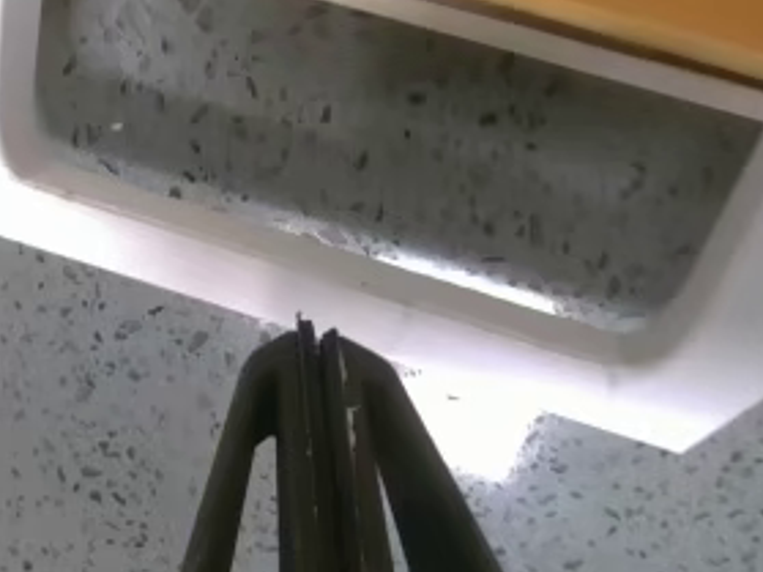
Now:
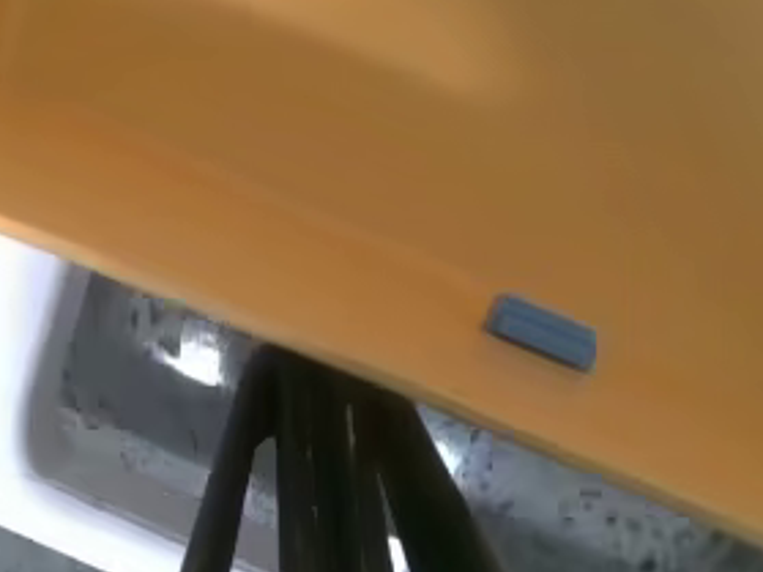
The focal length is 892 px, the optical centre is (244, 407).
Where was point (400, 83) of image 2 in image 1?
out of view
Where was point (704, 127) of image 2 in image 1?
out of view
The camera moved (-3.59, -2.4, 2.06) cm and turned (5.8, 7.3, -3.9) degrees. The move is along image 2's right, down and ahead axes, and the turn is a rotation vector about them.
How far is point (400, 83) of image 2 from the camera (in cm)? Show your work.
Match in image 1: out of view, so can't triangulate
Estimated depth ~ 13.7 cm
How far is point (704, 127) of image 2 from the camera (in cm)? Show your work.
Match in image 1: out of view, so can't triangulate
Estimated depth ~ 13.3 cm
